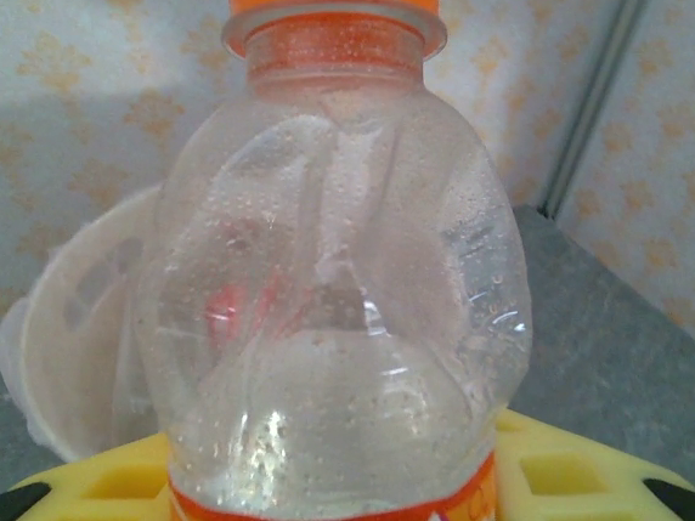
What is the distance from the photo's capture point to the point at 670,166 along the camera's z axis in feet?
2.222

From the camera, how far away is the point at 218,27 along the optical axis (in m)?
0.455

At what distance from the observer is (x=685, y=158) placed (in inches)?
25.72

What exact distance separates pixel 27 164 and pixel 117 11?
17.5 centimetres

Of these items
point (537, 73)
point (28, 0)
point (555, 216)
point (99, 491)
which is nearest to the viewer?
point (99, 491)

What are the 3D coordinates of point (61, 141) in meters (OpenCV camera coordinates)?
(-0.281, -0.117, 0.457)

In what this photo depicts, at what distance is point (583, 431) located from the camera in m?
0.553

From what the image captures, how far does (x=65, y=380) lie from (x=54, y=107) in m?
0.284

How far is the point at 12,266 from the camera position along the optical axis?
51.6cm

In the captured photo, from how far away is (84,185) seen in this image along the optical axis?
19.50 inches

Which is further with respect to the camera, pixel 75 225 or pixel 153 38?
pixel 75 225

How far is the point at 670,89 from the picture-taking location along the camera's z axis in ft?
2.117

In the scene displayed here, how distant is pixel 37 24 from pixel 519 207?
74.8 cm

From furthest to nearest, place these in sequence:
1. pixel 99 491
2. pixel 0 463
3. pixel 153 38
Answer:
pixel 0 463 → pixel 153 38 → pixel 99 491

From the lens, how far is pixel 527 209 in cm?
85.6

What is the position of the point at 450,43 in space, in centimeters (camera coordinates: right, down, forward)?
(12.7, -26.8, 58.4)

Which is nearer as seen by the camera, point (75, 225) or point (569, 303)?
point (75, 225)

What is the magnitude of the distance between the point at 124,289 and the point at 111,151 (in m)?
0.194

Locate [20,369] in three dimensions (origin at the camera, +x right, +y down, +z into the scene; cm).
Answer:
(-16.7, 5.6, 23.9)

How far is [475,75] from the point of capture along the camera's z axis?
634mm

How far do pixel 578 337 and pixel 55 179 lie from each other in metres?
0.663

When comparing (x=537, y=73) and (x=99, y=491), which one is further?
(x=537, y=73)

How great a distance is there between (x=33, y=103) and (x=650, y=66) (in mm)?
756
